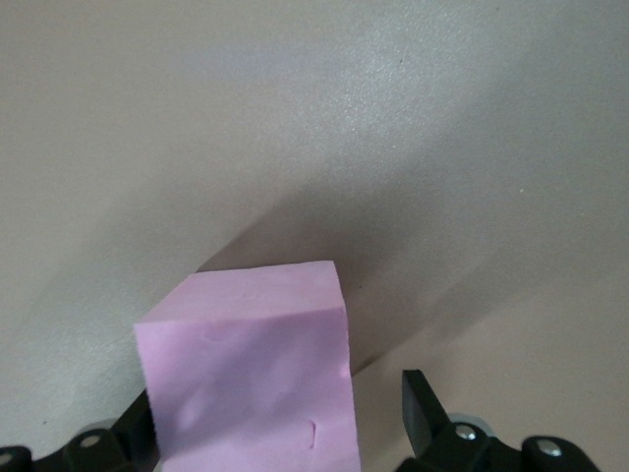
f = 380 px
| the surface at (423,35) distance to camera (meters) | 0.149 |
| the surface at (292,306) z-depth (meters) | 0.116 |
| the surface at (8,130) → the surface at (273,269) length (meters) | 0.125 |
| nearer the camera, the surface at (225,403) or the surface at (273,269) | surface at (225,403) |
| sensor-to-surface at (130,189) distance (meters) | 0.161 |
